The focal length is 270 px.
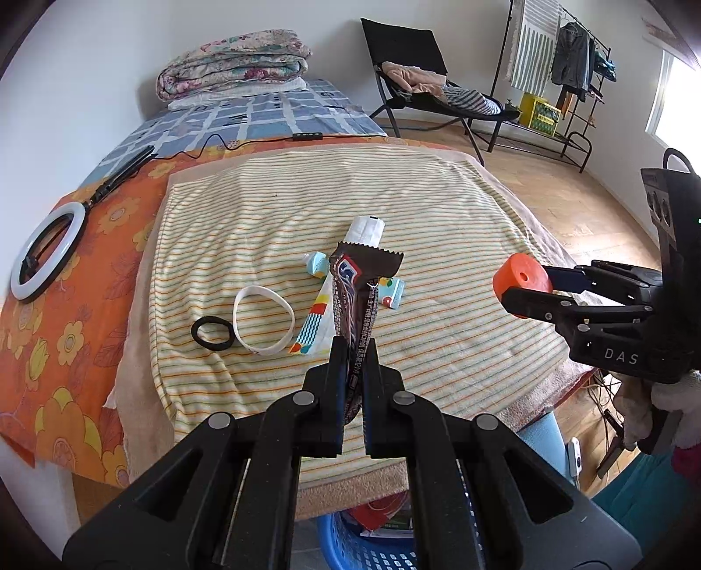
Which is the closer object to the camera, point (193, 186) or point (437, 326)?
point (437, 326)

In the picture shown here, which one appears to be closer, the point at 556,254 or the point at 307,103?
the point at 556,254

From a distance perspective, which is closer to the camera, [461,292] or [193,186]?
[461,292]

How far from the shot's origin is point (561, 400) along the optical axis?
0.21 metres

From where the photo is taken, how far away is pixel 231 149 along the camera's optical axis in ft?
1.61

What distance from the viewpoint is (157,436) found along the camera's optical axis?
0.15 metres

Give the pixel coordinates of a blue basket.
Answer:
(373, 544)

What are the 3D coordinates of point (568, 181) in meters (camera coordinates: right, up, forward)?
(1.761, 0.774, 1.567)

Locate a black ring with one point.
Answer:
(213,333)

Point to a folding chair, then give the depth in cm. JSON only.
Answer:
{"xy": [406, 50], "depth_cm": 119.1}

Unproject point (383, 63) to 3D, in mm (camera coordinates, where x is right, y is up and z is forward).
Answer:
(175, 1178, 1149)

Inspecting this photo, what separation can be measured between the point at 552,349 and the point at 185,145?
88.8 centimetres

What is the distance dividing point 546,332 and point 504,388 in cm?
11.1

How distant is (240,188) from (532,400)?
0.45 m

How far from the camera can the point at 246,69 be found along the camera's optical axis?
2.912ft

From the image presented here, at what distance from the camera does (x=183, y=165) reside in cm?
44.6

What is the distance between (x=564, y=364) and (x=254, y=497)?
343mm

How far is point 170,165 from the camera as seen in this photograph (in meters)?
0.45

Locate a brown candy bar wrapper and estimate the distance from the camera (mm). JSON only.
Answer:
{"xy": [357, 290], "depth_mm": 112}

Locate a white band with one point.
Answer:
(263,318)

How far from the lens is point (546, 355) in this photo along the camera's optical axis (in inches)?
9.46

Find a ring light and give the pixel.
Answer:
(46, 254)

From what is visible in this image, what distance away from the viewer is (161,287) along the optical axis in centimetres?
24.6
